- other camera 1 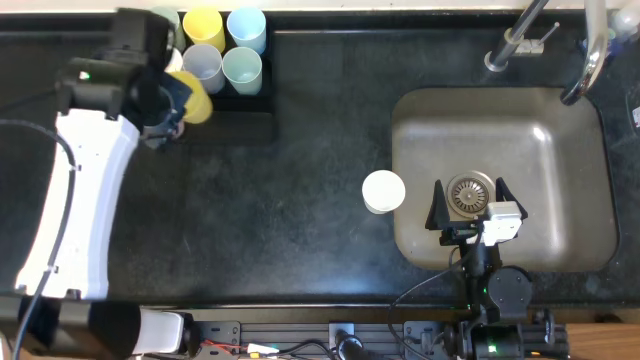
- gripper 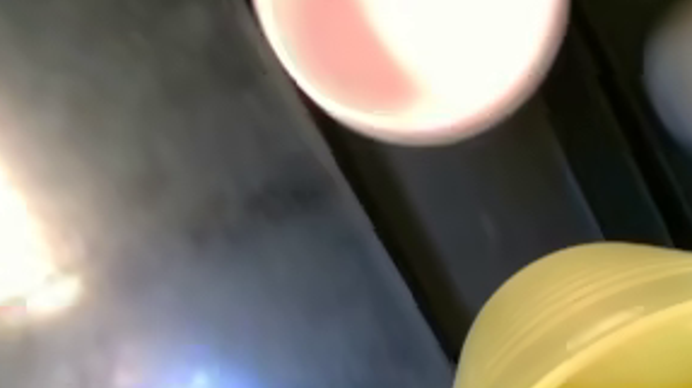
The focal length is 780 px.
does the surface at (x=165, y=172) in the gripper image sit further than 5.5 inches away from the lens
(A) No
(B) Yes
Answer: (B) Yes
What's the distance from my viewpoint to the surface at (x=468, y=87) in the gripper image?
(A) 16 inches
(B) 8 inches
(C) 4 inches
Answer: (B) 8 inches
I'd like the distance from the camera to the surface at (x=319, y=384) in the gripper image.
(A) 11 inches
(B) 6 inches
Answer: (A) 11 inches
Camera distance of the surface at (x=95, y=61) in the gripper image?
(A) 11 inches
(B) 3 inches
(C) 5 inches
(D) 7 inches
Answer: (A) 11 inches
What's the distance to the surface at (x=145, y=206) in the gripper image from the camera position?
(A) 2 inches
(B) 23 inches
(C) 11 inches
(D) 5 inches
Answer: (C) 11 inches
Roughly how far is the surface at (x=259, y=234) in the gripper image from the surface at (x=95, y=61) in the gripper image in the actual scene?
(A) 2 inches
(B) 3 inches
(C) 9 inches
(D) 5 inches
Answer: (B) 3 inches
